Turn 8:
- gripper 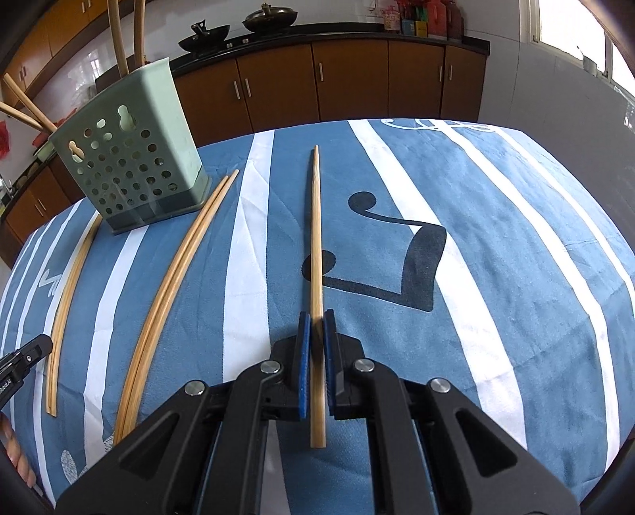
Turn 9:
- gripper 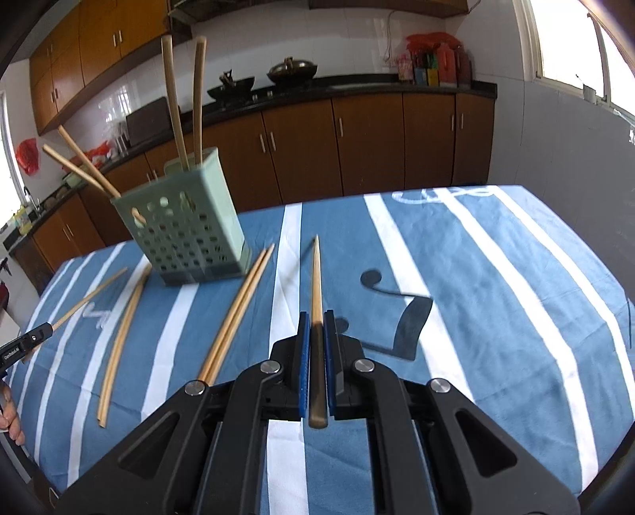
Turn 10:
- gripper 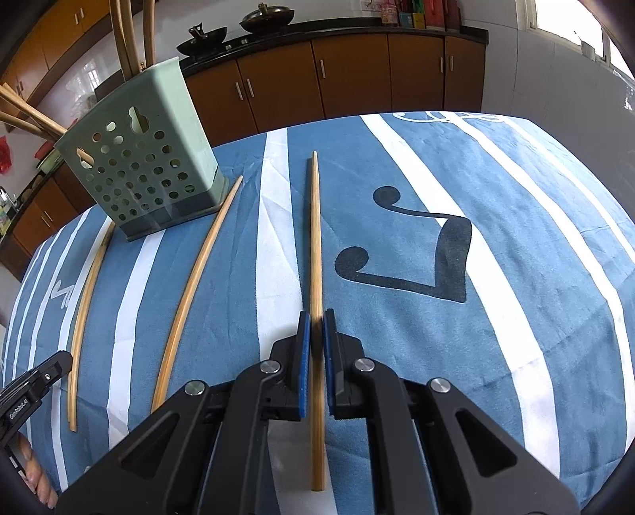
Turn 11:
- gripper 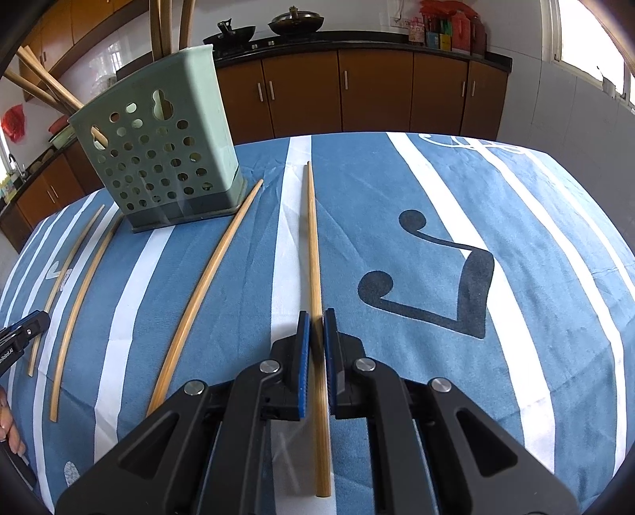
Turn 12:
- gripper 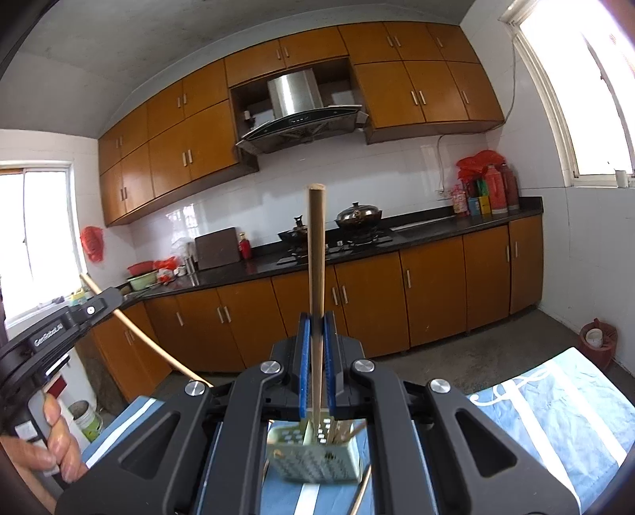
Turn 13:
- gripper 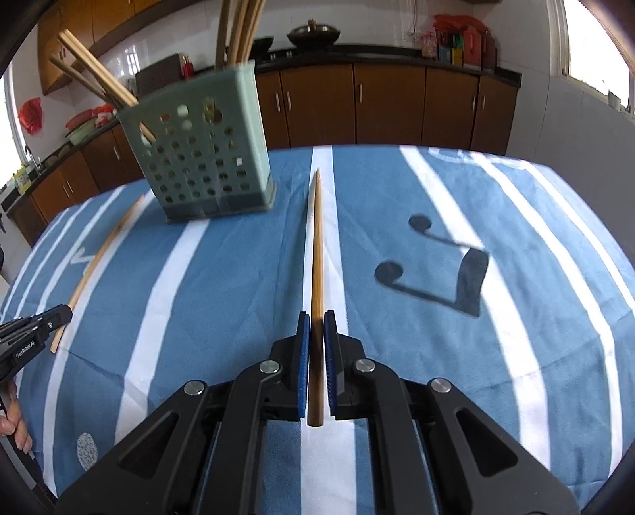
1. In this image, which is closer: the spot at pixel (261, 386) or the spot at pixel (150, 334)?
The nearer one is the spot at pixel (261, 386).
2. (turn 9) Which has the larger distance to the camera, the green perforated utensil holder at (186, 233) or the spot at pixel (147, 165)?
The spot at pixel (147, 165) lies farther out.
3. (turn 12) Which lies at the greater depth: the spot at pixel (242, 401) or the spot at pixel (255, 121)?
The spot at pixel (255, 121) is further away.
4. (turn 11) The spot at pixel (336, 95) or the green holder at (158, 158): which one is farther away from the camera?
The spot at pixel (336, 95).
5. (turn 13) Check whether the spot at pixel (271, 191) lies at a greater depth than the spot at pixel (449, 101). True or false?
False
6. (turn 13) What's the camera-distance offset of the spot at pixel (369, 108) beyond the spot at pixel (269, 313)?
98.3 cm.
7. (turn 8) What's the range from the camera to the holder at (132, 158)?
15.0 cm from the camera.
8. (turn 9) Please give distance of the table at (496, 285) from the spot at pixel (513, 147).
Approximately 159.7 cm.
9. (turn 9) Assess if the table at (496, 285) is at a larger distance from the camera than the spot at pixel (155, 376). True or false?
True
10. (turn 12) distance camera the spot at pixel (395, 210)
182.8 cm from the camera.
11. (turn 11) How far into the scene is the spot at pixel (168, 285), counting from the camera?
Somewhere near 15.6 cm.
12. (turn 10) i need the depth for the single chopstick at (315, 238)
16.6 cm or so.
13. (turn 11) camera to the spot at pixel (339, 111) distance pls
Estimated at 115.3 cm.
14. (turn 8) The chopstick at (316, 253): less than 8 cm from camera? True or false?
False
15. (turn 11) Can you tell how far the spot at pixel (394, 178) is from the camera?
It's about 22.1 cm away.
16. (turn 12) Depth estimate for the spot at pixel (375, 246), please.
The camera is 137.1 cm from the spot at pixel (375, 246).
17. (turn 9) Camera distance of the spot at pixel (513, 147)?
It's 110.5 cm away.
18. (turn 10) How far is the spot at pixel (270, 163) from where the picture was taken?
The camera is 24.5 cm from the spot at pixel (270, 163).
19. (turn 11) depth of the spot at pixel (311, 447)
The camera is 8.8 cm from the spot at pixel (311, 447).
